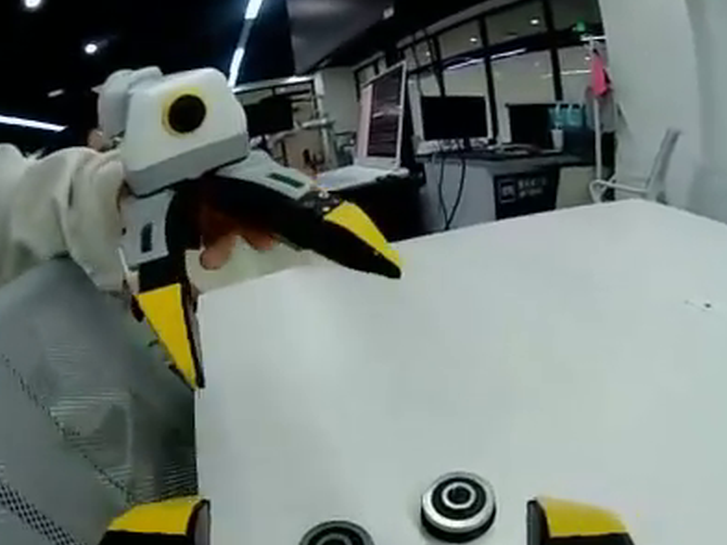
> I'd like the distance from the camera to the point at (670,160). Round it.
147 centimeters
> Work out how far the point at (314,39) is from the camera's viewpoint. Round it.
84 centimeters
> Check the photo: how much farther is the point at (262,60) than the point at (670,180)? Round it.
311 centimeters
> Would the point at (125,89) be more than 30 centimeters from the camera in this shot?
no
